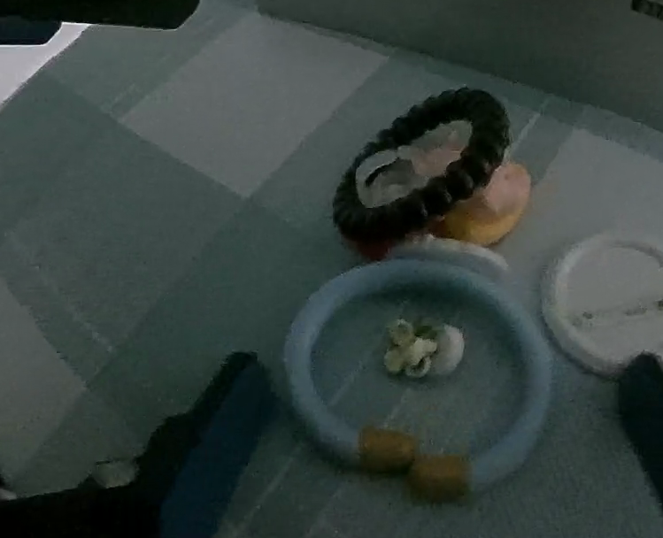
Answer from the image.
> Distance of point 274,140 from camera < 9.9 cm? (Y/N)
N
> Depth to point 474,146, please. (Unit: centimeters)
approximately 12 cm
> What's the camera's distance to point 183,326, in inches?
approximately 6 in
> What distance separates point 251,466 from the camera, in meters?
approximately 0.12 m
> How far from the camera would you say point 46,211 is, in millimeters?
approximately 174 mm
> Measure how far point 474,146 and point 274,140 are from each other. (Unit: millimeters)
approximately 74 mm
